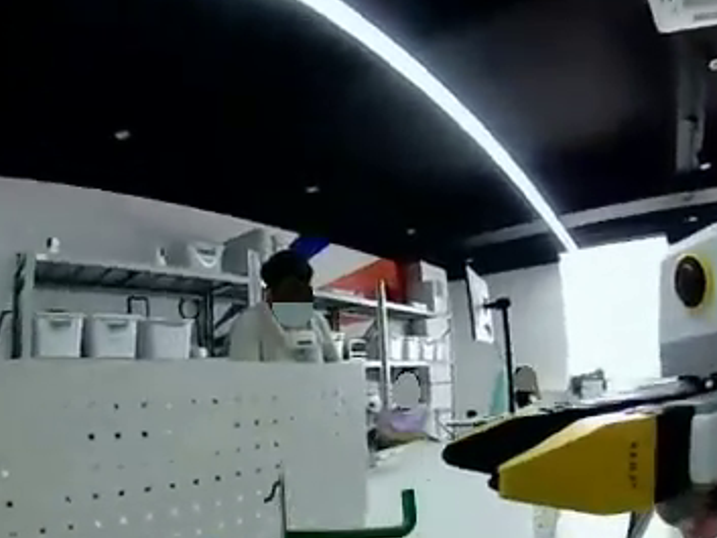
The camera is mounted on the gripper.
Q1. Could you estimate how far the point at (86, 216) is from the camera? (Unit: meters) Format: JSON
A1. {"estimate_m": 2.60}

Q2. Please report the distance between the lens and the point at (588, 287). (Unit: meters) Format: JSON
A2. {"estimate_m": 5.22}

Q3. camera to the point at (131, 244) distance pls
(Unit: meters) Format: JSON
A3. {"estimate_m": 2.83}

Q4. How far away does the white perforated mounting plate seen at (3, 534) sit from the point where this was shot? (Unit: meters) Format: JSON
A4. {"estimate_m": 0.19}

